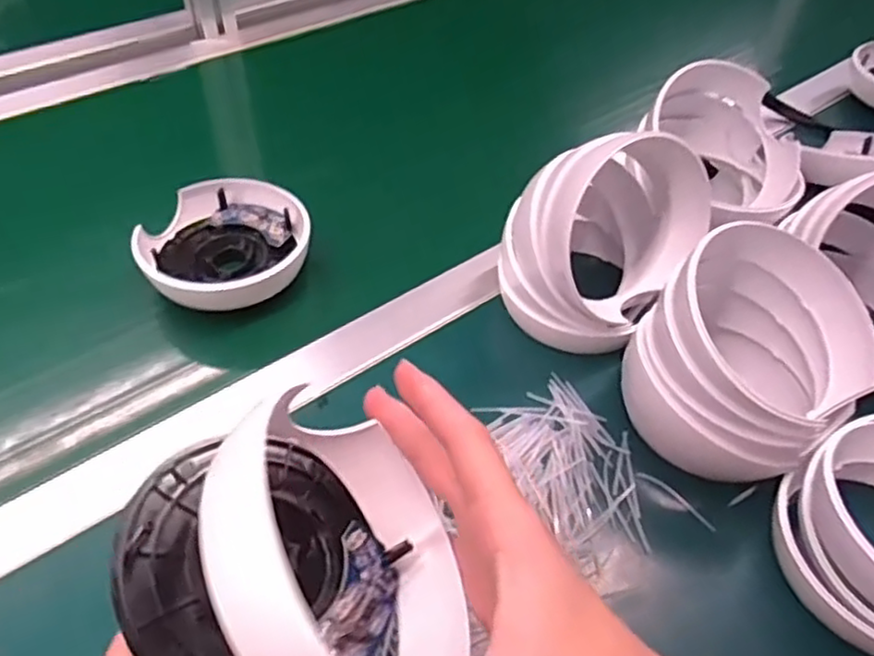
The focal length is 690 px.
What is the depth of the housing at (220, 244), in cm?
49.4
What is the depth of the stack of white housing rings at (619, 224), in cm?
44.7
